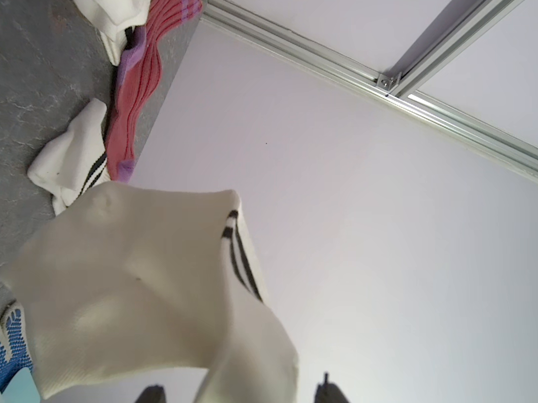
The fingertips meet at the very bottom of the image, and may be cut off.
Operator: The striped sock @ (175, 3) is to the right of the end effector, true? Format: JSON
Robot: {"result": false}
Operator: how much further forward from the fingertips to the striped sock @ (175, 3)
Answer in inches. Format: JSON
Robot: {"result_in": 14.2}
